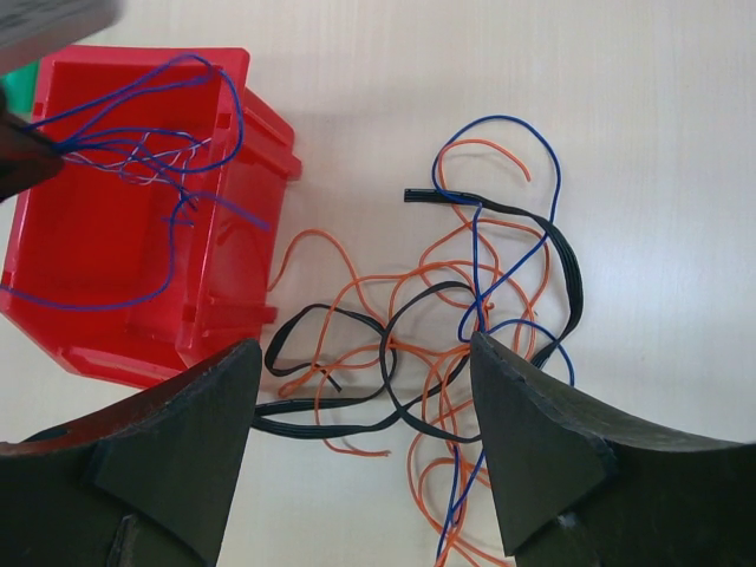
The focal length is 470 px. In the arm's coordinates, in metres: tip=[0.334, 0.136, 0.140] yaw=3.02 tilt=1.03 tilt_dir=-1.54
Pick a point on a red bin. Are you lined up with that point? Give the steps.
Red bin: at (88, 245)
Going straight down, the gripper lands at: (424, 347)
Offset right in the picture ≈ -0.189 m
Offset up in the picture ≈ 0.063 m
Picture right, in the arm's axes = (cos(yaw), sin(yaw)) = (cos(3.02), sin(3.02)) = (-0.993, 0.121)
Picture up, in the arm's axes = (-sin(yaw), cos(yaw)) = (-0.121, -0.993)
Move = offset right · picture right + offset up · picture up = -0.189 · (-0.993, 0.121) + 0.063 · (-0.121, -0.993) = (0.180, -0.085) m
Target = tip + move = (0.334, 0.136) + (0.180, -0.085) = (0.514, 0.051) m
Distance to move = √(0.180² + (-0.085)²) = 0.199 m
Lined up (within 0.02 m)? 0.199 ≥ 0.02, so no
